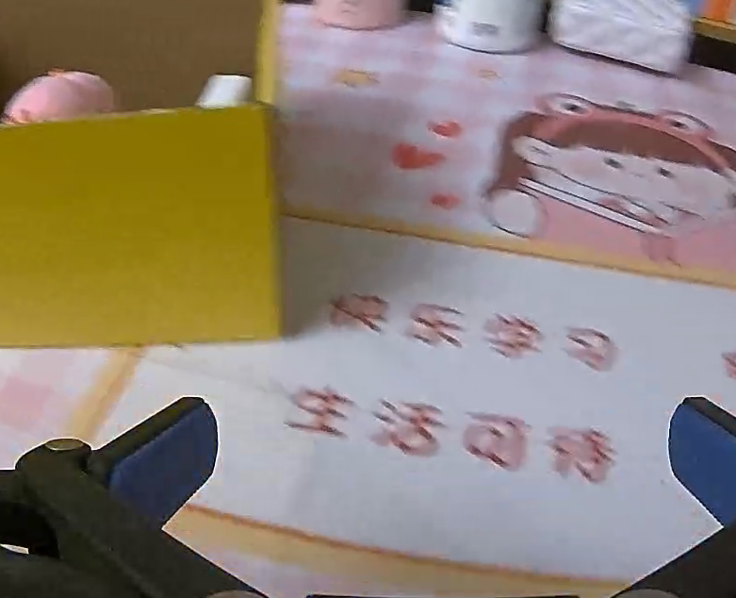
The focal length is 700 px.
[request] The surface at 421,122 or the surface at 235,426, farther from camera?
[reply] The surface at 421,122.
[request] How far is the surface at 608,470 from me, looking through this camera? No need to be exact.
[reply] 11 in.
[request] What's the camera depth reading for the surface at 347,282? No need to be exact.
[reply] 14 in.
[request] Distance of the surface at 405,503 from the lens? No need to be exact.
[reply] 10 in.
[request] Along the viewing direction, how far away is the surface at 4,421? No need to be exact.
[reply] 11 in.
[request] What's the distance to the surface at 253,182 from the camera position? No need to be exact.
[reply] 10 in.
